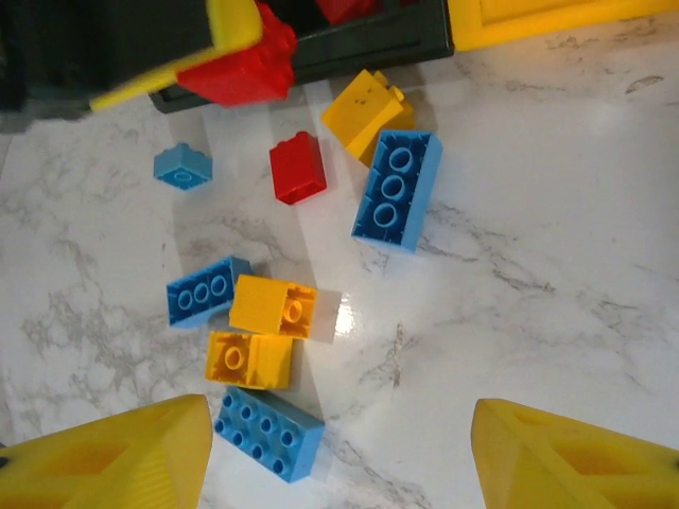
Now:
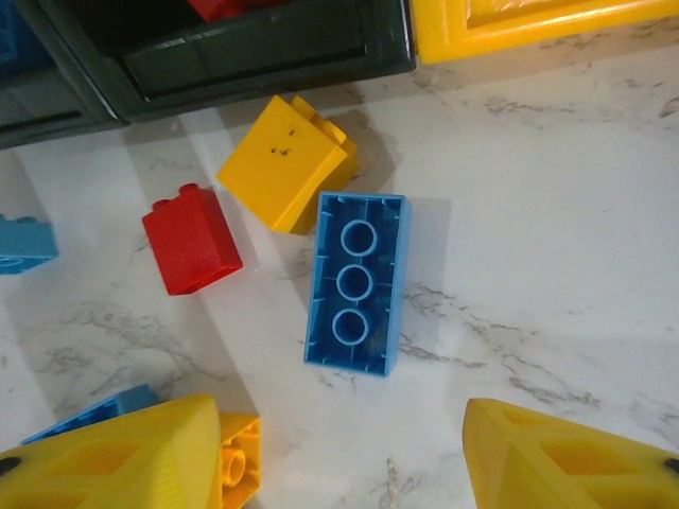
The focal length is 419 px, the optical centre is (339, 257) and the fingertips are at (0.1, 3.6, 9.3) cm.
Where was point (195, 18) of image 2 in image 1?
[325, 23]
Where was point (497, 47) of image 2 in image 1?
[503, 38]
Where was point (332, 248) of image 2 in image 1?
[382, 166]
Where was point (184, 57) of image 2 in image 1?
[314, 45]
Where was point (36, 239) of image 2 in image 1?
[203, 164]
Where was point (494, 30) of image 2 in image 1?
[503, 25]
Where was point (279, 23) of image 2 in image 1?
[372, 25]
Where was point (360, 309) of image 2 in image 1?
[393, 204]
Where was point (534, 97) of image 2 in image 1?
[538, 80]
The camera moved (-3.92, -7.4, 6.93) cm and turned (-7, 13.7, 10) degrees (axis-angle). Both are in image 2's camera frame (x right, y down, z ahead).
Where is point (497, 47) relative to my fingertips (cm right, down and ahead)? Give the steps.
In image 1: (503, 38)
Lens distortion: small
Corrected for the turn = (503, 38) rotated by (7, -13.7, -10) degrees = (359, -36)
Disparity in x = 359 − 497 = -138 px
Pixels from centre = 359 − 339 = 20 px
Depth = (focal length × move right − pixels from centre × move ahead) ÷ disparity = (419 × (-3.92) − 20 × 6.93) ÷ (-138) = (-1642.48 − 138.6) ÷ (-138) = -1781.08 ÷ (-138) = 12.9 cm
Right of the camera = (x − centre x) × depth ÷ focal length = (497 − 339) × 12.9 ÷ 419 = 4.9 cm
Down from the camera = (y − centre y) × depth ÷ focal length = (47 − 257) × 12.9 ÷ 419 = -6.5 cm
Offset = (right, down, depth) − fingertips = (4.9, -6.5, 12.9) − (0.1, 3.6, 9.3) = (4.8, -10.1, 3.6) cm
Is that point where the fingertips would close? no
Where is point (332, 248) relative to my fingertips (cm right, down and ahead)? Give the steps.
In image 1: (382, 166)
Lens distortion: small
Corrected for the turn = (382, 166) rotated by (7, -13.7, -10) degrees = (259, 112)
Disparity in y = 112 − 248 = -136 px
Pixels from centre = 112 − 257 = -145 px
Depth = (focal length × move down − pixels from centre × move ahead) ÷ disparity = (419 × (-7.4) − (-145) × 6.93) ÷ (-136) = (-3100.6 − (-1004.85)) ÷ (-136) = -2095.75 ÷ (-136) = 15.4 cm
Right of the camera = (x − centre x) × depth ÷ focal length = (332 − 339) × 15.4 ÷ 419 = -0.3 cm
Down from the camera = (y − centre y) × depth ÷ focal length = (248 − 257) × 15.4 ÷ 419 = -0.3 cm
Offset = (right, down, depth) − fingertips = (-0.3, -0.3, 15.4) − (0.1, 3.6, 9.3) = (-0.4, -3.9, 6.1) cm
Is that point where the fingertips would close? no
